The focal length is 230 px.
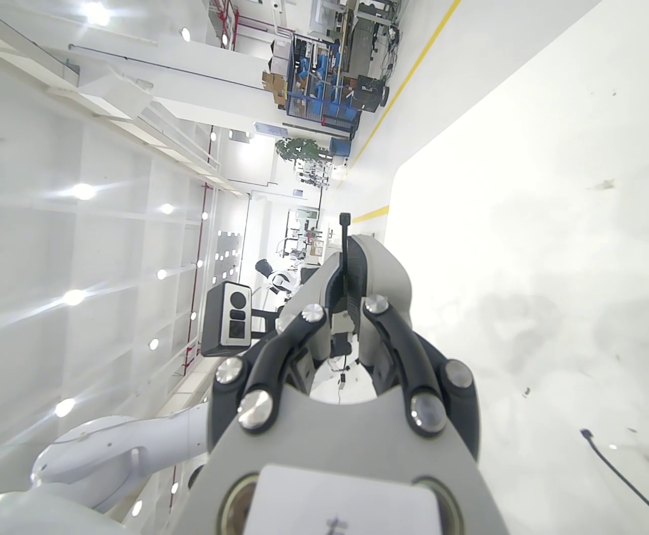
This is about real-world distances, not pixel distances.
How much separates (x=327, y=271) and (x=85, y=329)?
5969 millimetres

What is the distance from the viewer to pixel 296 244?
6.783m

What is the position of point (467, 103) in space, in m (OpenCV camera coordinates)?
(0.782, -0.934, 1.431)

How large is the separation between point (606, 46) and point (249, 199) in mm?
7780

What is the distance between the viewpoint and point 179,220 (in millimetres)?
6011

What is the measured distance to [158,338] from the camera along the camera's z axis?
543.7 centimetres

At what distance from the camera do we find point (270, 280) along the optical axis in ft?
9.854

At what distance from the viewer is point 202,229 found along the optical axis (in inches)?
277.72

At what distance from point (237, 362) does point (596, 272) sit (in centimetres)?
26.9

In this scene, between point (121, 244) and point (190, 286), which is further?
point (190, 286)

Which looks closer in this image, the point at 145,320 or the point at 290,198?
the point at 145,320

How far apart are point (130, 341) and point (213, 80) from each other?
546.1 cm

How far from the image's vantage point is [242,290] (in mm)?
244

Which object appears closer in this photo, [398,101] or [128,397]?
[398,101]

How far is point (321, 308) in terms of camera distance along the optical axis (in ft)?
0.281

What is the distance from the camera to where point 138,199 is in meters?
4.885

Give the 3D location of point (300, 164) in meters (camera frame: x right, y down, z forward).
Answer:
(-1.217, -2.400, 6.295)

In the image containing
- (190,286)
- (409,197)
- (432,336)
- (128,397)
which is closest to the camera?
(432,336)

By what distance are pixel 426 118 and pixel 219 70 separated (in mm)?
4415

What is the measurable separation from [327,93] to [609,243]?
4861 millimetres

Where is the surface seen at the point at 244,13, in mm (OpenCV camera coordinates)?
(-2412, -5744, 5485)

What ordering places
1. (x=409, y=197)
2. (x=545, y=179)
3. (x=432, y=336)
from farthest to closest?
(x=409, y=197), (x=432, y=336), (x=545, y=179)

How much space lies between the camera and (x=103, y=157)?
4.177 meters
